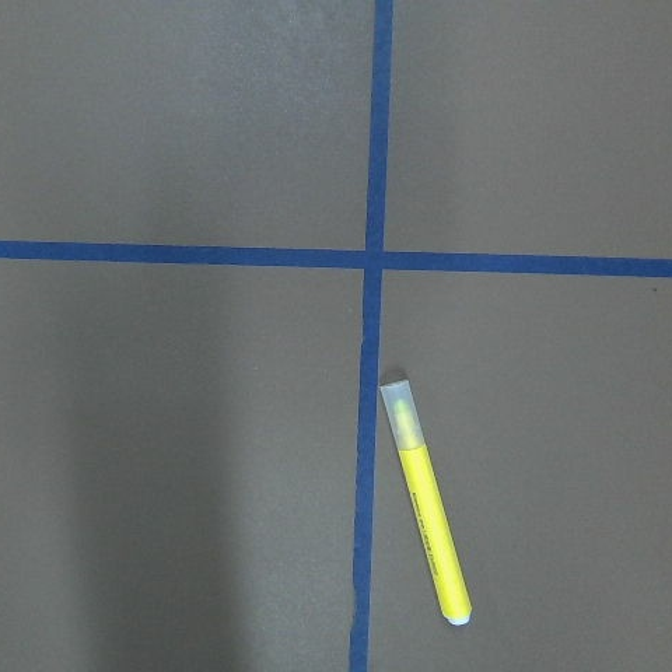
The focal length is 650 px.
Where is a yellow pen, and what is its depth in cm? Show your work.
Pixel: (444, 567)
Edges: (393, 382), (460, 625)
Apparent size = sqrt((460 - 393)^2 + (625 - 382)^2) = 252 px
Real size: about 13.7 cm
Depth = focal length * real size / apparent size = 650 * 13.7 / 252 = 35.3 cm
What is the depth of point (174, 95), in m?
0.365
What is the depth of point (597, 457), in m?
0.357
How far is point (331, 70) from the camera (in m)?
0.360
